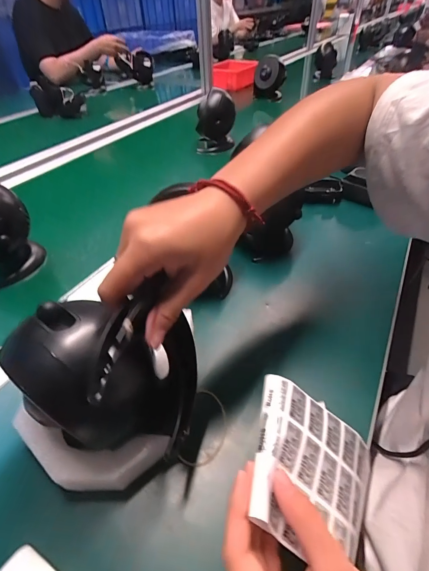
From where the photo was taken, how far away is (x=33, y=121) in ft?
3.48

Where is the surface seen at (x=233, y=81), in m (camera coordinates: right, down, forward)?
(0.078, -0.830, 1.222)

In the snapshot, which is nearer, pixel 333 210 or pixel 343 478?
pixel 343 478

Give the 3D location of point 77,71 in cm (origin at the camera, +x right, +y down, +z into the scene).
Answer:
(-59.4, -92.9, 129.9)

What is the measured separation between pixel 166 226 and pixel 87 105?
5.009 feet

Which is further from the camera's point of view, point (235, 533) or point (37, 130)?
point (37, 130)

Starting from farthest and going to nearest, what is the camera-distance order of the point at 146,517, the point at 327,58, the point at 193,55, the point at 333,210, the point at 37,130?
the point at 193,55, the point at 327,58, the point at 37,130, the point at 333,210, the point at 146,517

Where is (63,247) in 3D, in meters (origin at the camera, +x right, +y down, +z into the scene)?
(-0.428, -0.109, 0.854)

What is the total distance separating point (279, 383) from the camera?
24.9 cm

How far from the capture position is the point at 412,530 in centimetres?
26.7

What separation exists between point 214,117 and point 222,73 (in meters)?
0.64

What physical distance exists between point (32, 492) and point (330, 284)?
40.8cm

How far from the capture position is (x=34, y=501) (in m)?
0.24

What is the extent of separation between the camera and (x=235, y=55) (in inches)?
82.90

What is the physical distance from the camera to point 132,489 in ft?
0.82

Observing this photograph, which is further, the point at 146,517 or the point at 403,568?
the point at 403,568

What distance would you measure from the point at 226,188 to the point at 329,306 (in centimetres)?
27.1

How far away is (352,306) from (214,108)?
594mm

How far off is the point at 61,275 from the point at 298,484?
2.734ft

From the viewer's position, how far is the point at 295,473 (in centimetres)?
20.6

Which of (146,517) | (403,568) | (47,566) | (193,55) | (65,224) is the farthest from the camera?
(193,55)

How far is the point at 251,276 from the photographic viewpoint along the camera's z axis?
1.418 ft

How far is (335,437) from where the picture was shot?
24.0cm
